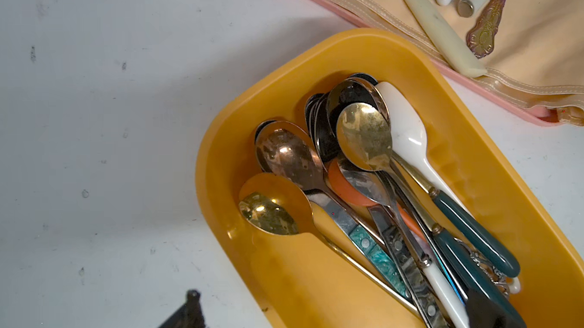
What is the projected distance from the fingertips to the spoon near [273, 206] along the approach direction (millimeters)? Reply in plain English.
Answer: The along-axis distance from the fingertips to the spoon near [273, 206] works out to 92 mm.
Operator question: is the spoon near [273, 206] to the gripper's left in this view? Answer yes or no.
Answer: yes
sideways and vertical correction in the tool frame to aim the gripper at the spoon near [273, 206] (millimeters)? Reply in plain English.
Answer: The in-plane displacement from the gripper axis to the spoon near [273, 206] amounts to 41 mm to the left and 32 mm down.
